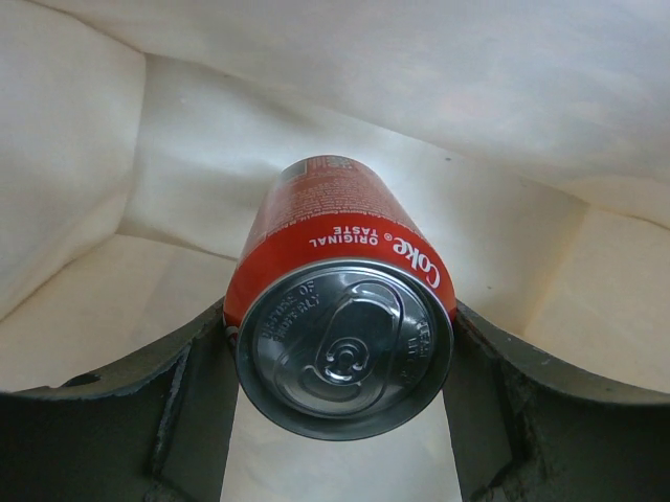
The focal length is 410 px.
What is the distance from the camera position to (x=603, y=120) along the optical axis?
0.581ft

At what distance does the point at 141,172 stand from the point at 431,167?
0.183m

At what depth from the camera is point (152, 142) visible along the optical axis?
0.793ft

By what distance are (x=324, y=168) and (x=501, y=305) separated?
0.229 meters

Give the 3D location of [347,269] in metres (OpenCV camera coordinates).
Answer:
(0.002, 0.004, 0.094)

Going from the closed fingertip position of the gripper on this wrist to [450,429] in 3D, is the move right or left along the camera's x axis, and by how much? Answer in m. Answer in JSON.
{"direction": "right", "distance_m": 0.032}

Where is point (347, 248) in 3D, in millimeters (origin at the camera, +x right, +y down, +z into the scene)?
(2, -1, 96)

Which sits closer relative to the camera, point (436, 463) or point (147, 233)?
point (147, 233)

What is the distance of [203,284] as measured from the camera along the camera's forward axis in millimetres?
242

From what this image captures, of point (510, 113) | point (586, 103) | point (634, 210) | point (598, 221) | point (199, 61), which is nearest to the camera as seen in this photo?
point (586, 103)

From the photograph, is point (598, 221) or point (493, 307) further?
point (493, 307)

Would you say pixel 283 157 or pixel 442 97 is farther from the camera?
pixel 283 157

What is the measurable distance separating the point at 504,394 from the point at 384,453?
0.324 metres

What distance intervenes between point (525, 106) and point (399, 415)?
15.1cm

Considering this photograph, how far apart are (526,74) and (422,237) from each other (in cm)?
9.9

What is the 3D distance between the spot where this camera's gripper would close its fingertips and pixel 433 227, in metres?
0.158

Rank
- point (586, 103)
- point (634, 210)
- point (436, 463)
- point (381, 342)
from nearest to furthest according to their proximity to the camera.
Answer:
point (381, 342) → point (586, 103) → point (634, 210) → point (436, 463)

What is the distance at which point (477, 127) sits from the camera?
0.224 meters

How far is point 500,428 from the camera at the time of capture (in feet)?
0.269

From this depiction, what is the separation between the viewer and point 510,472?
7.8 centimetres

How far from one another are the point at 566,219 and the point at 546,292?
5.7 cm

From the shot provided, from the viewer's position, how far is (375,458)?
1.201 ft

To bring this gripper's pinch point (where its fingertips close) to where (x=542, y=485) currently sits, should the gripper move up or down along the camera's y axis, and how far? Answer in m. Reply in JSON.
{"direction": "down", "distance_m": 0.021}

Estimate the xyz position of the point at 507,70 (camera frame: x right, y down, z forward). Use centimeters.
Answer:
(6.7, -7.3, 16.4)

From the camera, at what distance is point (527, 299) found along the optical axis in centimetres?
32.2

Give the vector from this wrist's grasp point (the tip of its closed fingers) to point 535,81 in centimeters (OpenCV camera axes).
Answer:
(7.8, -8.8, 1.5)

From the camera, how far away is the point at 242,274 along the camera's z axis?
0.347 feet
